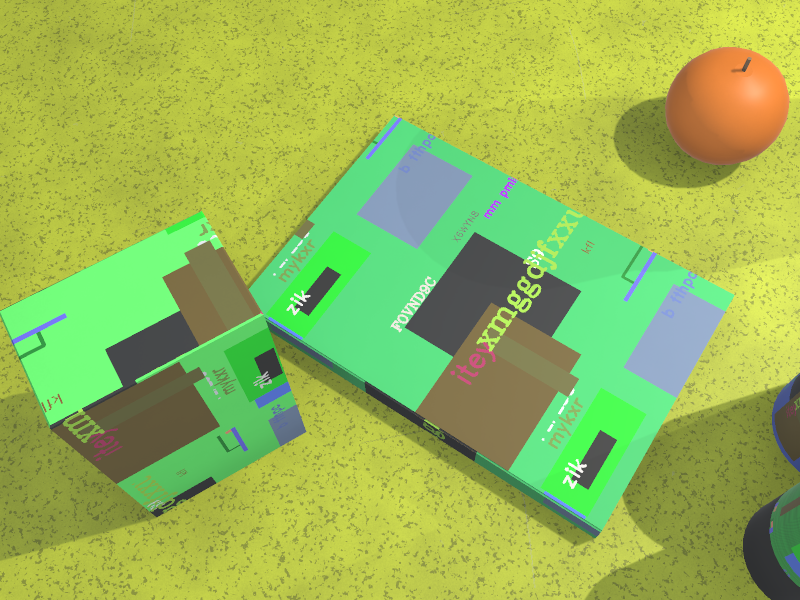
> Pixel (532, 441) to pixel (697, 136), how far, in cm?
22.0 cm.
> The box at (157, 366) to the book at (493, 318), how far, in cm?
22.3 cm.
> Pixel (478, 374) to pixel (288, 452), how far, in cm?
11.7 cm.
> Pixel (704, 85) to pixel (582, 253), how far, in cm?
12.6 cm.
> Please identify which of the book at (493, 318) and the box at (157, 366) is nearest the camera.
The box.
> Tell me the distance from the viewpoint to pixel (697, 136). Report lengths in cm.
53.9 cm.
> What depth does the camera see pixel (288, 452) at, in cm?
49.5 cm.
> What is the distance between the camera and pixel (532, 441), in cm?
47.7 cm.
